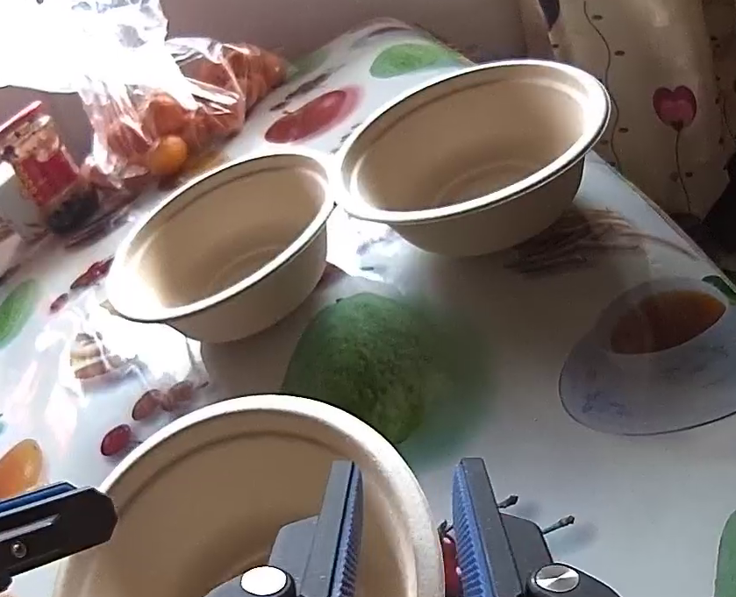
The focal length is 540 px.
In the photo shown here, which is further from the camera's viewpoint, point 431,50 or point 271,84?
point 271,84

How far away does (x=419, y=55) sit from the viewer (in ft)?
1.513

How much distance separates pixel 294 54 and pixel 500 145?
0.491 m

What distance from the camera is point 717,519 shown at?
0.126 metres

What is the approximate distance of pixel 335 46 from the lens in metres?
0.597

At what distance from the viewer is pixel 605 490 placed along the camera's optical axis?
0.490 feet

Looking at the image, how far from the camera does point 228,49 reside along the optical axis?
1.706 feet

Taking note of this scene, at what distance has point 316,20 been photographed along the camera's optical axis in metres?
0.648

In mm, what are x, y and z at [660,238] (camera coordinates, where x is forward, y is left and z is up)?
(216, -130, 29)

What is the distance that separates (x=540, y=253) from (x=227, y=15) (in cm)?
59.0

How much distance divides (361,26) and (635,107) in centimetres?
35.2

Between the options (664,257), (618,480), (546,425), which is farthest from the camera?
(664,257)

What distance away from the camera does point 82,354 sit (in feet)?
1.053

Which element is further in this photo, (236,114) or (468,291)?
(236,114)

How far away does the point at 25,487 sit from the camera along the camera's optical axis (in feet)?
0.822

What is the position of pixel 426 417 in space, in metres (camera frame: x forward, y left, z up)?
(0.200, -0.022, -0.045)

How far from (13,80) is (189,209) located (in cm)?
39.1

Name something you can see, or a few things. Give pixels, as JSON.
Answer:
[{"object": "beige paper bowl", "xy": [227, 574]}]
